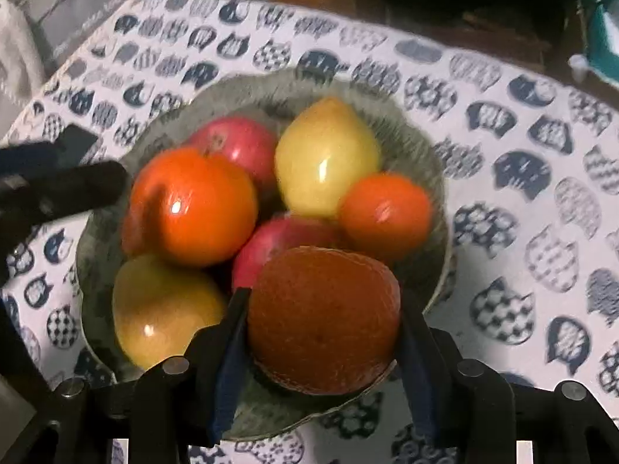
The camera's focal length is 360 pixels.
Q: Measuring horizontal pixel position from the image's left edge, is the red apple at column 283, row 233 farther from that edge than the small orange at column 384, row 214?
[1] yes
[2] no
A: 2
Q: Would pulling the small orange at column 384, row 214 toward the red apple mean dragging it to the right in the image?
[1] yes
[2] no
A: 2
